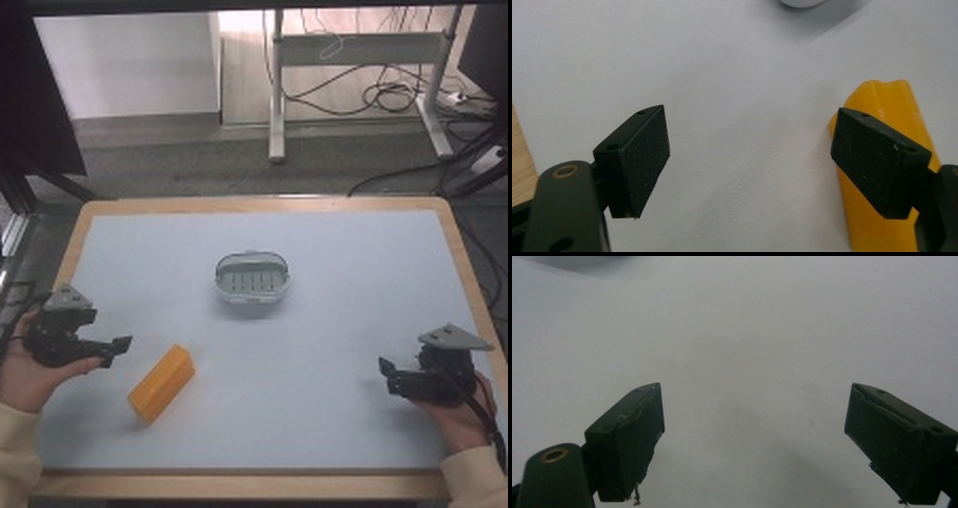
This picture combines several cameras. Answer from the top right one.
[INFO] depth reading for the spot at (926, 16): 26.4 centimeters.
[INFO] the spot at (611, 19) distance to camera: 25.6 centimeters.
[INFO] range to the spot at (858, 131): 8.9 centimeters.
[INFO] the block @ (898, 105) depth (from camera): 14.0 centimeters.
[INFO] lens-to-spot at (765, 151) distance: 19.6 centimeters.
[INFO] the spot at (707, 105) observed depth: 21.3 centimeters.
